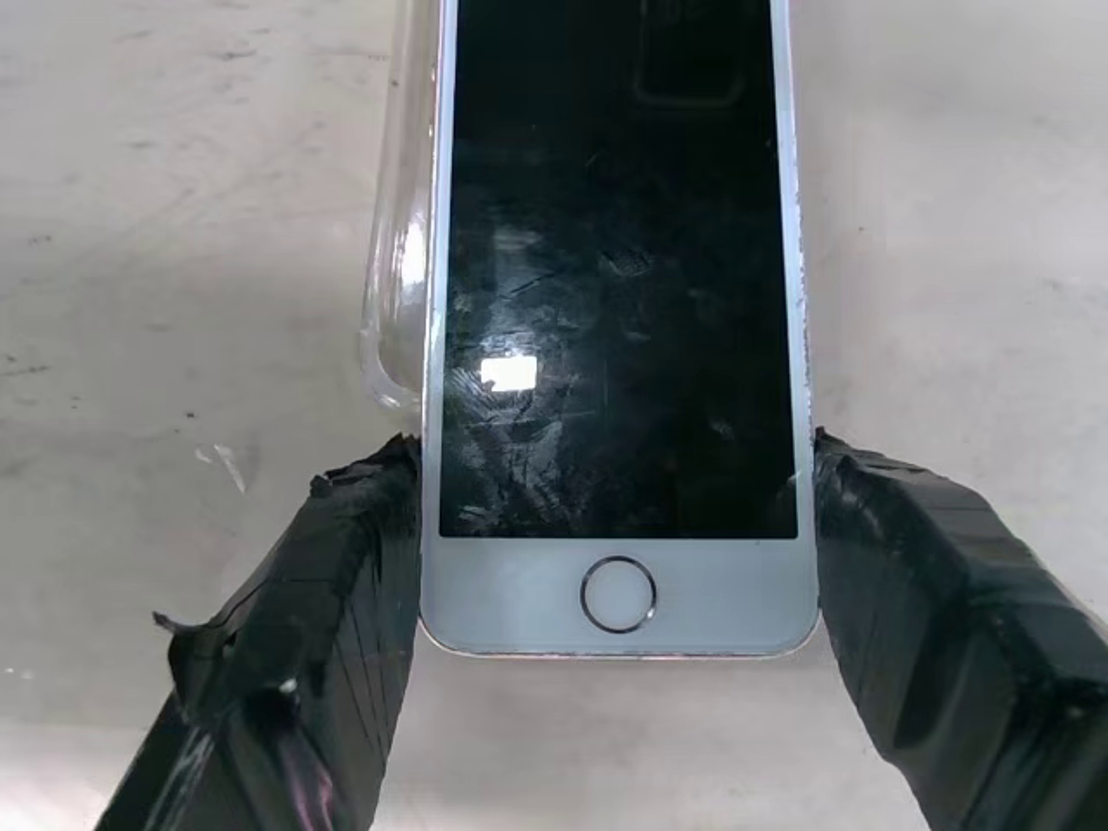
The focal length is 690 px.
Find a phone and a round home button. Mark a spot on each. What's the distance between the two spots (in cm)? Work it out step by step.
Phone: pixel (617, 423), depth ~ 9.5 cm
Round home button: pixel (617, 587), depth ~ 9.2 cm
Difference in the image plane ~ 2.2 cm
Depth difference = 9.5 - 9.2 = 0.3 cm
Straight-line distance = sqrt(difference in the image plane**2 + depth difference**2) = sqrt(2.2**2 + 0.3**2) = 2.2 cm
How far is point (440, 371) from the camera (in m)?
0.10
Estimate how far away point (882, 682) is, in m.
0.07
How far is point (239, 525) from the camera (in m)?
0.11
